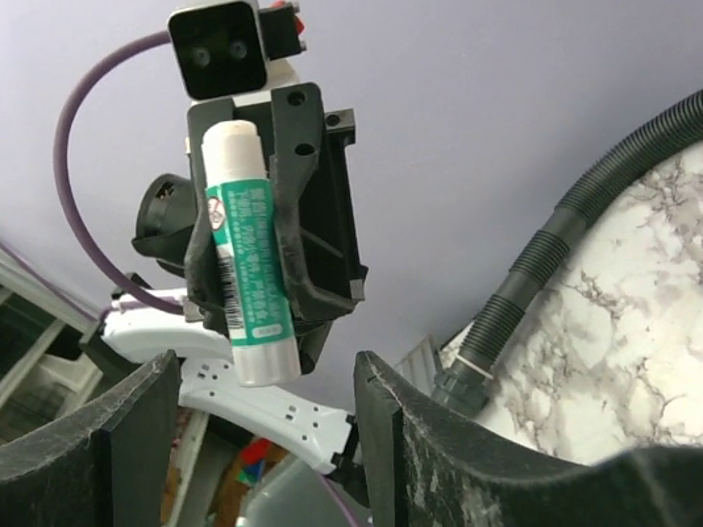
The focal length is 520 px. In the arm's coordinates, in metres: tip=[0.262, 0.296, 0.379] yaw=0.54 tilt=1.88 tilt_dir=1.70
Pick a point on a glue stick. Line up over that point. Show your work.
Glue stick: pixel (238, 196)
Spot straight below the gripper: (265, 361)
Offset right in the image ≈ 0.031 m (measured in the arm's xy plane; from this camera angle, the point appears left of the landing spot)
Offset up in the image ≈ 0.018 m
Image right, in the arm's axes = (cos(yaw), sin(yaw)) = (cos(0.54), sin(0.54)) = (0.858, 0.514)
Image up, in the arm's axes = (-sin(yaw), cos(yaw)) = (-0.514, 0.858)
Move = offset right * image right + offset up * image up = 0.031 * (0.858, 0.514) + 0.018 * (-0.514, 0.858) = (0.017, 0.031) m
Target = tip + move = (0.262, 0.296) + (0.017, 0.031) = (0.279, 0.327) m
Length of the move = sqrt(0.017^2 + 0.031^2) = 0.035 m
Lined up before moving (within 0.02 m)? 0.035 >= 0.02, so no
